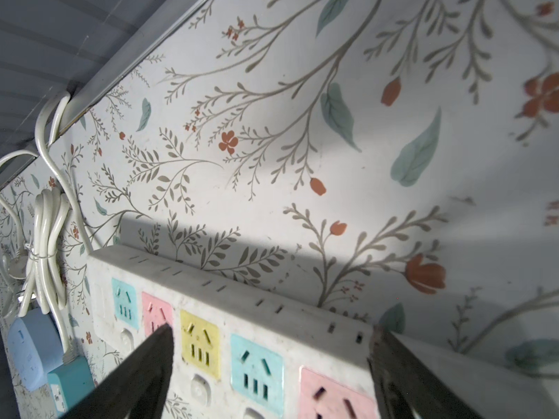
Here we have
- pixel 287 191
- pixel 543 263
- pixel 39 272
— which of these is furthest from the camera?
pixel 39 272

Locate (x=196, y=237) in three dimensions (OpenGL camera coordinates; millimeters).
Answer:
(-63, -20, -178)

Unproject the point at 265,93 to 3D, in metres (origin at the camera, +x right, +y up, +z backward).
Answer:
(-0.008, 0.062, -0.134)

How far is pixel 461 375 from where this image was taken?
9.7 centimetres

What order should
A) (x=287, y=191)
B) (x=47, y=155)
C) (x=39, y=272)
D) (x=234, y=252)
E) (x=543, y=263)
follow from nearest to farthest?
(x=543, y=263) < (x=287, y=191) < (x=234, y=252) < (x=47, y=155) < (x=39, y=272)

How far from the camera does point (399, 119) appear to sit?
0.344ft

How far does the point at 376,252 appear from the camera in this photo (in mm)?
118

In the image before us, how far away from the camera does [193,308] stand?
14.4 cm

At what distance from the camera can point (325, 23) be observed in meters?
0.113

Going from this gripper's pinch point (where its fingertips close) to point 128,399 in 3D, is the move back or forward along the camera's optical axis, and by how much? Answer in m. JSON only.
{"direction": "back", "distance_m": 0.029}

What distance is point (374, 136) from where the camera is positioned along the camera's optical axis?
11.1cm

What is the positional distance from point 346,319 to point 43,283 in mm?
377

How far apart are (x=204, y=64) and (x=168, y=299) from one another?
148mm

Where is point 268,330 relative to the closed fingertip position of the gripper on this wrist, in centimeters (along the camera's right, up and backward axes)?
(-0.2, -1.0, -2.6)

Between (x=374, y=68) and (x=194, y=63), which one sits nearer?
(x=374, y=68)

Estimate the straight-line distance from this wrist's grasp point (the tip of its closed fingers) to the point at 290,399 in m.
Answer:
0.050

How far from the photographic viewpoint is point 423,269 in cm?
10.9

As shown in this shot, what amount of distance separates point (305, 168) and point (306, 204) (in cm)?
1.9

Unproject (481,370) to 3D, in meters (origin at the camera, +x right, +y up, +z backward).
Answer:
(0.080, -0.060, -0.098)

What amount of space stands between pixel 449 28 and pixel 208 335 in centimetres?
18.2

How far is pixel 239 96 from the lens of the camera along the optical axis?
14.2 cm

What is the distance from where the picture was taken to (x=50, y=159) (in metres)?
0.260

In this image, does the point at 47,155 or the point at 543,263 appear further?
the point at 47,155

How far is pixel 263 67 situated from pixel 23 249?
17.74 inches

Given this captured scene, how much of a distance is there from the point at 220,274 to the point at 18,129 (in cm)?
40.1

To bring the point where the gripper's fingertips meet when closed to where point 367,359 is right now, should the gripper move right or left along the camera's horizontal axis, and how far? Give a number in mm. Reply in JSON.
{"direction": "right", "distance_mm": 42}
